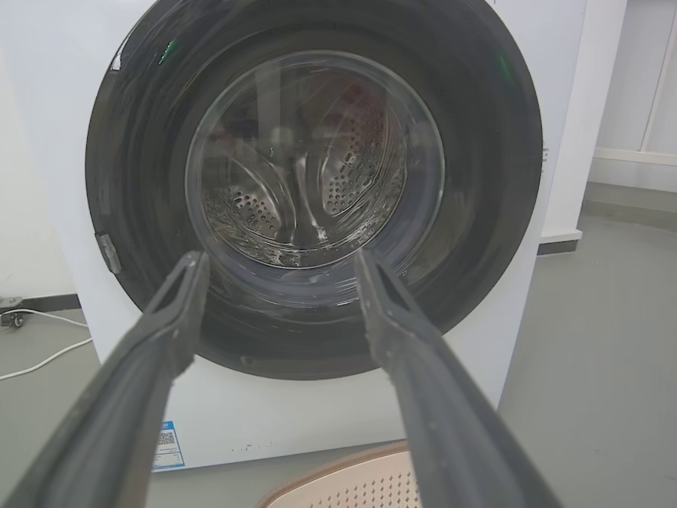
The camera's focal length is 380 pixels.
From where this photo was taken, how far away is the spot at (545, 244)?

1.289 metres.

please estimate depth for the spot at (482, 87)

0.391 metres.

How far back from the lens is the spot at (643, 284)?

1.137 metres.

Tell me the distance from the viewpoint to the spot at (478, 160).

0.434 metres.

